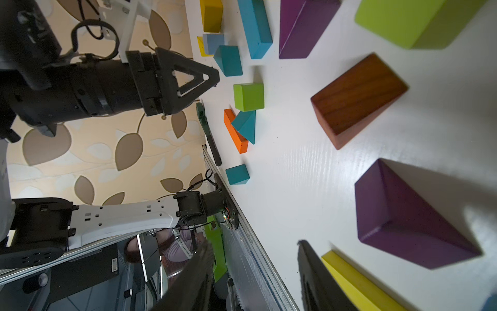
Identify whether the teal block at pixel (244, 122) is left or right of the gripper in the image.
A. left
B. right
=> A.
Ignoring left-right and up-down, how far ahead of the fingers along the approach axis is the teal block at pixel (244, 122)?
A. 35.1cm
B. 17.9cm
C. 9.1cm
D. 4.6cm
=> B.
